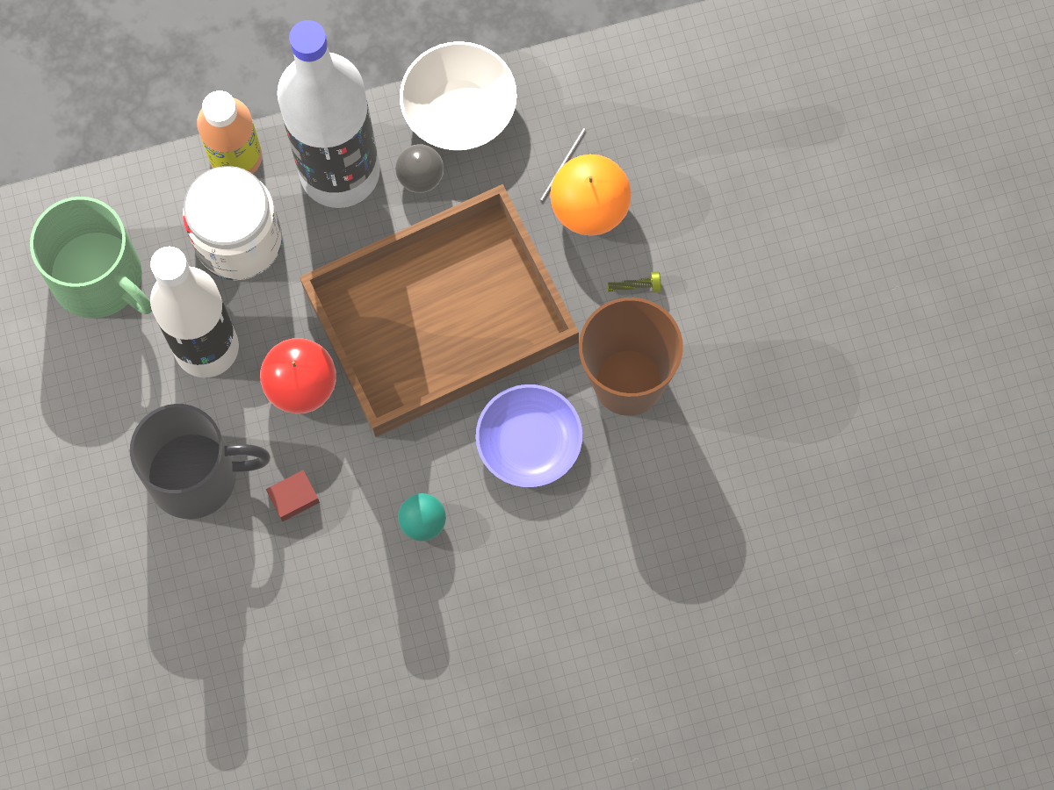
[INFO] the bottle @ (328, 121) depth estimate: 225 centimetres.
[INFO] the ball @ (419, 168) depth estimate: 240 centimetres.
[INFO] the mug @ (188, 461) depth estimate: 236 centimetres.
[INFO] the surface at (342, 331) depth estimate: 240 centimetres.
